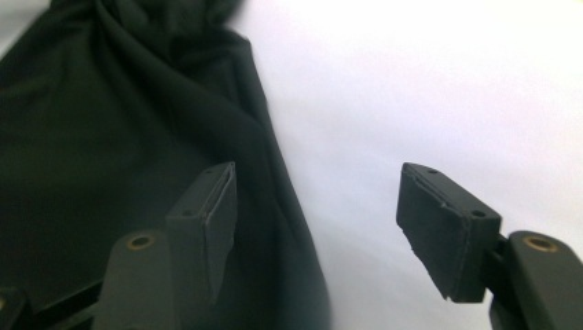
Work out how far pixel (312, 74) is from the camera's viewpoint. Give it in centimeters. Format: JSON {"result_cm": 21.2}
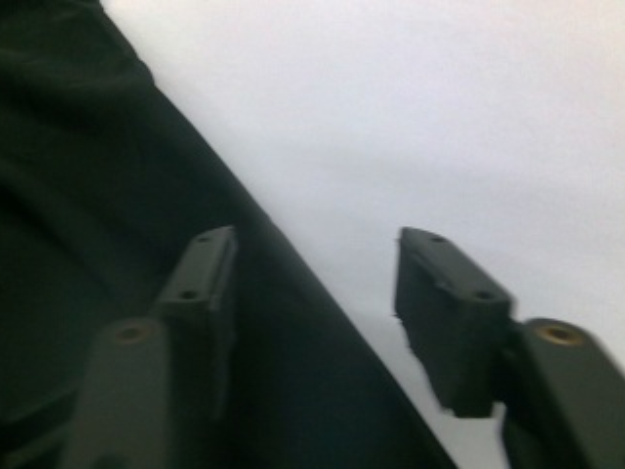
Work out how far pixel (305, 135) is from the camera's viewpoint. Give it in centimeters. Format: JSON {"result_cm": 17.4}
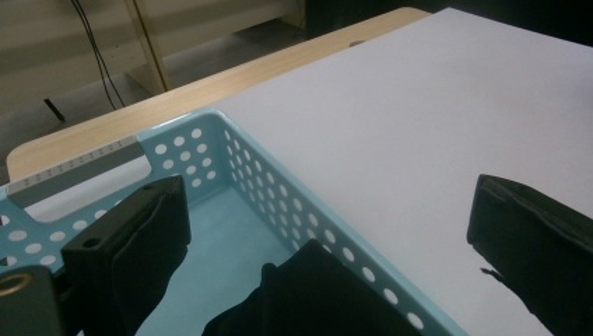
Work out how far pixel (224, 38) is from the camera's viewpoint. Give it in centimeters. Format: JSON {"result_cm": 184.3}
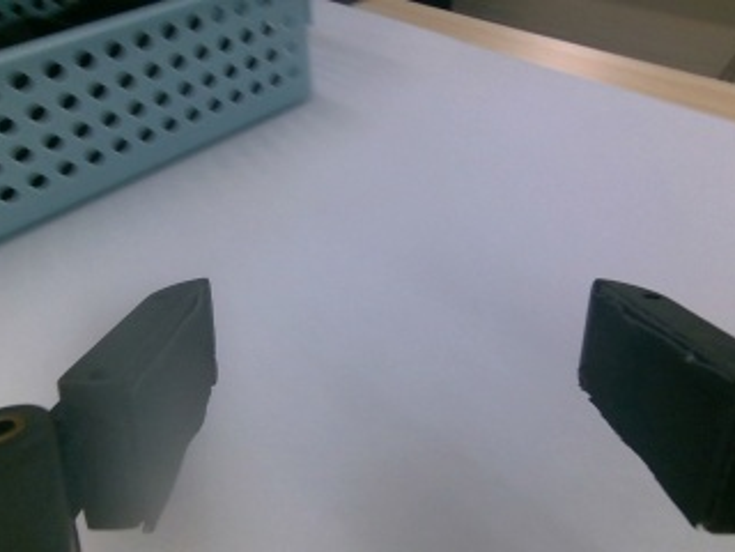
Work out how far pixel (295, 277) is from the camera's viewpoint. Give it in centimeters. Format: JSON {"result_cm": 22.6}
